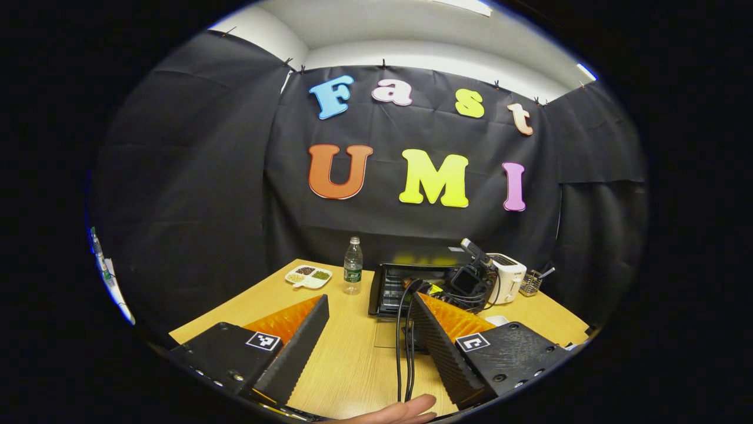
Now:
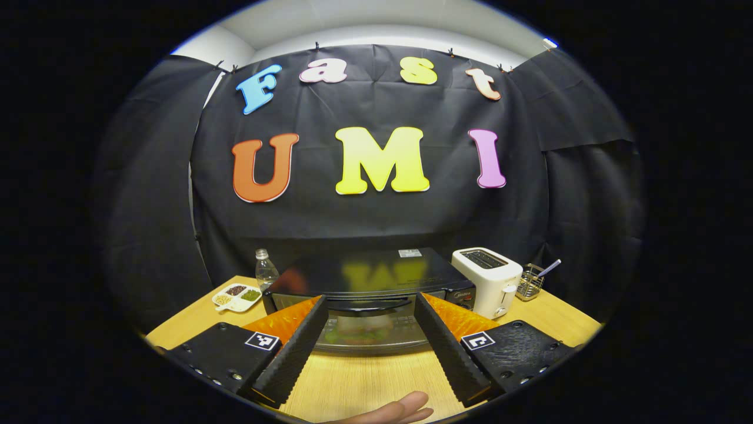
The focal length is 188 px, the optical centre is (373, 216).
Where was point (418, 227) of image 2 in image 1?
[456, 234]
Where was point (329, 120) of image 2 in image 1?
[397, 139]
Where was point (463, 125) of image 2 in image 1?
[499, 157]
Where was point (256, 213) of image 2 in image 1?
[328, 207]
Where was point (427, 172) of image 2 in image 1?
[468, 193]
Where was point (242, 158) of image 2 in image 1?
[319, 158]
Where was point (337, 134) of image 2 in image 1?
[404, 153]
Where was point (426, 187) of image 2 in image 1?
[465, 205]
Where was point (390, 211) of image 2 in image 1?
[437, 219]
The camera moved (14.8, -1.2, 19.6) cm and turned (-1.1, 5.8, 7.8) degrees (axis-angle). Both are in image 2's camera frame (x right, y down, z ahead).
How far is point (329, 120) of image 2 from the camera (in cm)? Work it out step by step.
Match in image 1: (397, 139)
Lens distortion: too large to triangulate
Estimated depth ≈ 63.7 cm
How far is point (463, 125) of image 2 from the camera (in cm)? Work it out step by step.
Match in image 1: (499, 157)
Lens distortion: too large to triangulate
Estimated depth ≈ 63.3 cm
